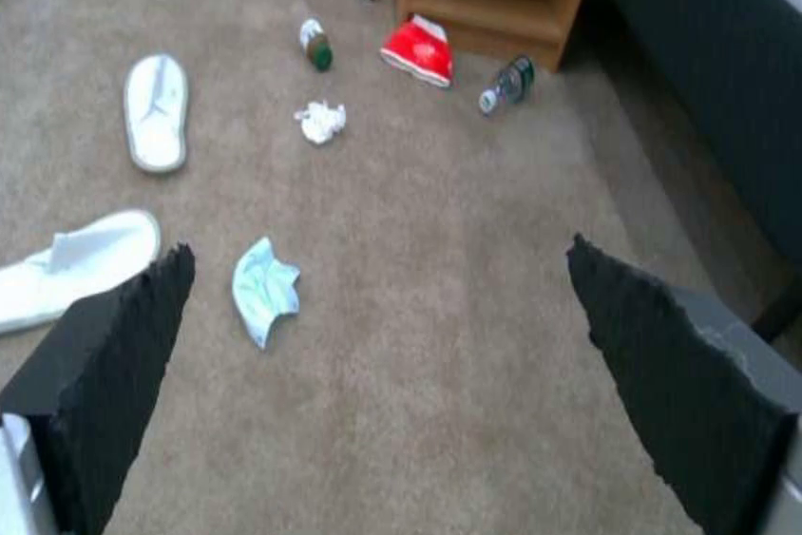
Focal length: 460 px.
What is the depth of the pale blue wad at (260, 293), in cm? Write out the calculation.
Physical size: about 9.6 cm
Edge pixels: (240, 314), (289, 265)
Size in pixels = sqrt((289 - 240)^2 + (314 - 265)^2) = 69 px
Depth = focal length * physical size / size in pixels = 460 * 9.6 / 69 = 64.0 cm
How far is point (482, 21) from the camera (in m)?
1.08
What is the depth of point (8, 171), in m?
0.71
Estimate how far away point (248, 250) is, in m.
0.69
